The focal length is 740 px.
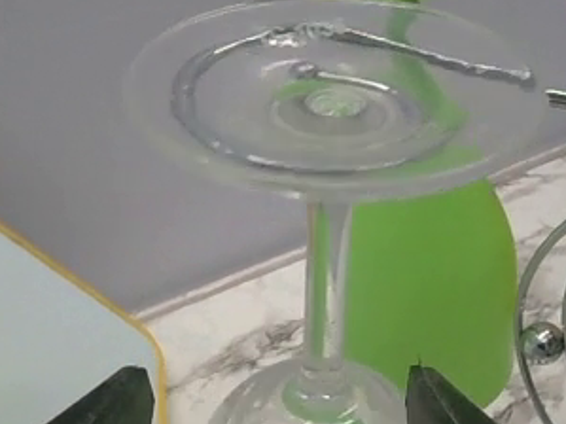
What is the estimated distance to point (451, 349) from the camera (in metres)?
0.274

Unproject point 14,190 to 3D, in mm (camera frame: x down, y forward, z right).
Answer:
(-14, 510, -181)

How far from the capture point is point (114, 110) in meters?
0.526

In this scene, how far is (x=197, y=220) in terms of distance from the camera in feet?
1.991

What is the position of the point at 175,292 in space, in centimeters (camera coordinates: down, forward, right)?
(6.8, 62.5, -9.0)

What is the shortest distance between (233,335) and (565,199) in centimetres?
37.1

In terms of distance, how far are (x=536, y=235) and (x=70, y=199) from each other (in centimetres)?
41.3

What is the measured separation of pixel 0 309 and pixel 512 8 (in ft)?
1.731

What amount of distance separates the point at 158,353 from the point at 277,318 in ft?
0.363

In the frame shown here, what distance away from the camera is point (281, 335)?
576 mm

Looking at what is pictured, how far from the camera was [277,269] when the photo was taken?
2.136ft

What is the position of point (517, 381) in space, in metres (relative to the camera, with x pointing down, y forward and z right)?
(0.123, 0.524, 0.171)

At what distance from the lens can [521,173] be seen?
780mm

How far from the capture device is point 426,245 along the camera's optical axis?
25.9 cm

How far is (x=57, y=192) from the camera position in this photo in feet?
1.733

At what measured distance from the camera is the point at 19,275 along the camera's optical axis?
0.452 metres
